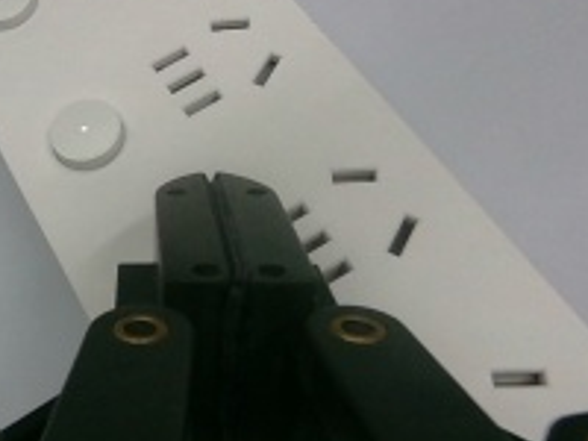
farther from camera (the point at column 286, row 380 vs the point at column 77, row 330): The point at column 77, row 330
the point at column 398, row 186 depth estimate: 5 inches
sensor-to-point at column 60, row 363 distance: 5 inches
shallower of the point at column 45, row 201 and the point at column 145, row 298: The point at column 145, row 298
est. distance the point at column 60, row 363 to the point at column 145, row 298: 2 inches
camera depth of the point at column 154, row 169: 5 inches
